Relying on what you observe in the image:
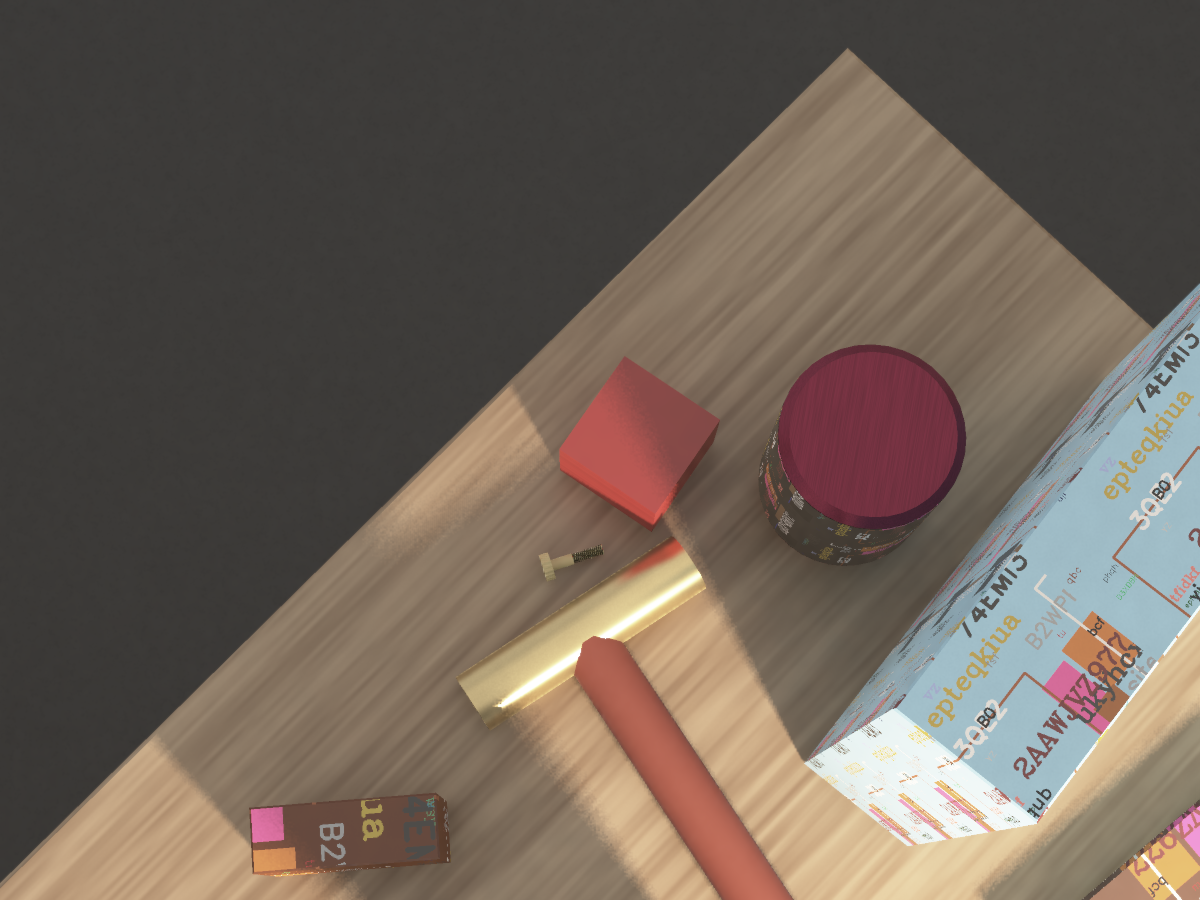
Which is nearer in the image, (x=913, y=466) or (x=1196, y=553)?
(x=1196, y=553)

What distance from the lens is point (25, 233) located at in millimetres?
2006

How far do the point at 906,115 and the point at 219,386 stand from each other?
40.70 inches

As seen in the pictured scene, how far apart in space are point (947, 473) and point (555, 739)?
8.33 inches

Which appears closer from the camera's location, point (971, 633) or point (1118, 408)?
point (971, 633)

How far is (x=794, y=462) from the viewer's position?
0.92 metres

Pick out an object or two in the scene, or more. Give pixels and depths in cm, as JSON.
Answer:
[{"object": "box", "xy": [349, 835], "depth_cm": 91.6}, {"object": "can", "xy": [860, 454], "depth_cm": 91.9}]

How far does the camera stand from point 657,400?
98.5cm

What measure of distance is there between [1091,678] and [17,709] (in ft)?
4.48

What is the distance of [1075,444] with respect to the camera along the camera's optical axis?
862mm

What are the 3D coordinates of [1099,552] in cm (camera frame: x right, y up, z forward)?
(15.6, -3.2, 73.4)

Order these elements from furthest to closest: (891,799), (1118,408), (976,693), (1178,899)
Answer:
(1178,899), (891,799), (1118,408), (976,693)

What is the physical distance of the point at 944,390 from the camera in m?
0.93

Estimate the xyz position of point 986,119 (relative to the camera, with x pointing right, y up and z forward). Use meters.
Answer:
(0.334, 0.286, 2.034)

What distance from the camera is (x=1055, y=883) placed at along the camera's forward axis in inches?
39.25

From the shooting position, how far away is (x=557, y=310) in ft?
6.55

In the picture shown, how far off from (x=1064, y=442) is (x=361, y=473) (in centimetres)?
109.1

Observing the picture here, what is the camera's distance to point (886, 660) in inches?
39.16
